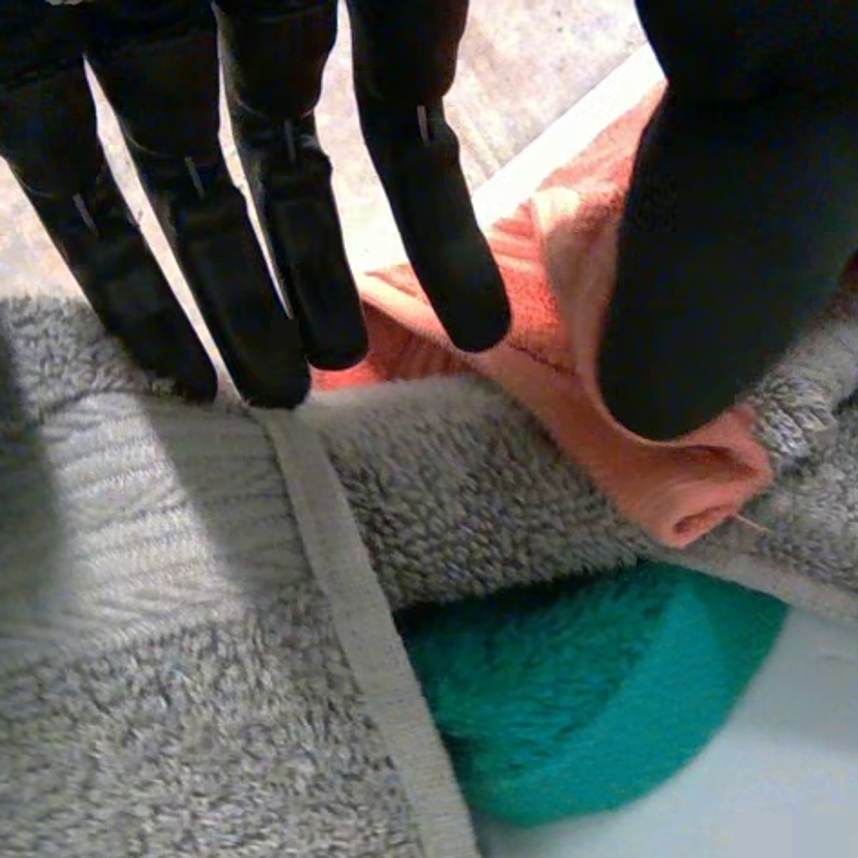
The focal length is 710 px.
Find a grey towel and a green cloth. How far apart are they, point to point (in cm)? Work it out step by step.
Grey towel: pixel (80, 599), depth: about 10.1 cm
Green cloth: pixel (588, 701), depth: about 10.8 cm
Offset in the image plane: about 7.6 cm
Depth offset = 10.8 - 10.1 = 0.7 cm
Straight-line distance = sqrt(offset in the image plane^2 + depth offset^2) = sqrt(7.6^2 + 0.7^2) = 7.6 cm
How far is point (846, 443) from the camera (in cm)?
11.5
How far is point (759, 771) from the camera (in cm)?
10.5
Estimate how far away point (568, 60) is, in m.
0.586
